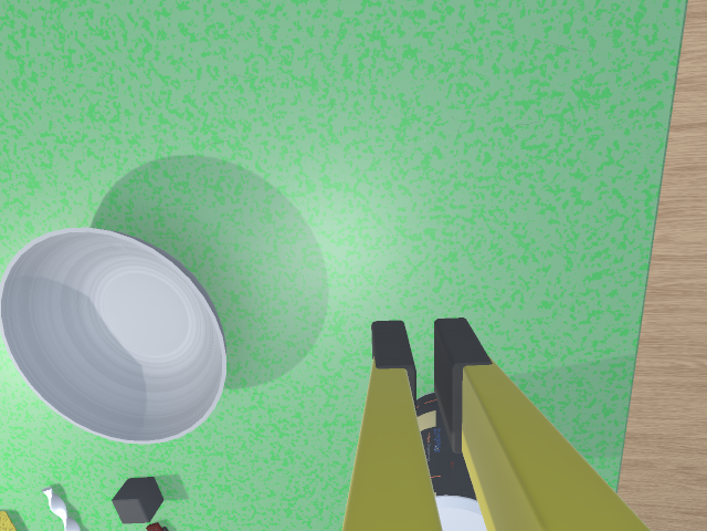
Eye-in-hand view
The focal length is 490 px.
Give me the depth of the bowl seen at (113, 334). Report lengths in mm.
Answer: 401 mm.
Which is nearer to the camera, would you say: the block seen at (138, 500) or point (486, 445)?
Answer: Point (486, 445).
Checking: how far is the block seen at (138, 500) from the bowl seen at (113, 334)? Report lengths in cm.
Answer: 15.3 cm.
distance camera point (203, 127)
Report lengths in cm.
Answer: 33.4 cm.
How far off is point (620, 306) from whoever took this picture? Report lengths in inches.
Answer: 13.1 in.
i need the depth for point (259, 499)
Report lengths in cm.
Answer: 44.8 cm.
